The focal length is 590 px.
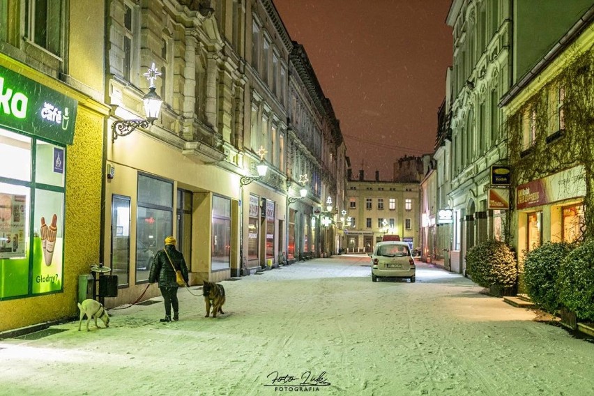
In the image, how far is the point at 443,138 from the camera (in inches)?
1455

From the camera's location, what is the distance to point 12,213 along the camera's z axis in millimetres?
9688

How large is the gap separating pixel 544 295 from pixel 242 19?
58.3 ft

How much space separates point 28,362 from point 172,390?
8.00 feet

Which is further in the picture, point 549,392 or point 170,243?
point 170,243

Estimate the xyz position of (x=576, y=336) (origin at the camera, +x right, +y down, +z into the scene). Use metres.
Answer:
(4.79, 2.37, 10.10)

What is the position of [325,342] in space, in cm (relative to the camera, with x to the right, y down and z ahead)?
(45, 230, 935)

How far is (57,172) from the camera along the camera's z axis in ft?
35.1

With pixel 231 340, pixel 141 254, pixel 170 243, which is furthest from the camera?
pixel 141 254

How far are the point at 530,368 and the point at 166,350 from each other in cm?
499

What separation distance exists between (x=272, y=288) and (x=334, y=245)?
46686mm

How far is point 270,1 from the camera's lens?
29.6 m

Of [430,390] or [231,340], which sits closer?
[430,390]

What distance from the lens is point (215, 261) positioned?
21.6m

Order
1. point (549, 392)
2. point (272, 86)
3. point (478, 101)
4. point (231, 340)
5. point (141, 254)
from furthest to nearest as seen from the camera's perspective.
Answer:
point (272, 86)
point (478, 101)
point (141, 254)
point (231, 340)
point (549, 392)

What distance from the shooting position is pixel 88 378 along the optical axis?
6824mm

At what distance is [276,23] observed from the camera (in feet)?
105

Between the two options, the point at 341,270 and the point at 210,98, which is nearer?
the point at 210,98

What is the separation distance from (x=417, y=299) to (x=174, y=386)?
11052mm

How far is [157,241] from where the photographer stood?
648 inches

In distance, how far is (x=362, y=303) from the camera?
15180 mm

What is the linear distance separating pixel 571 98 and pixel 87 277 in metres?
11.0

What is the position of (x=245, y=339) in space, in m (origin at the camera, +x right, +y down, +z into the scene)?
(-0.83, 2.29, 9.53)
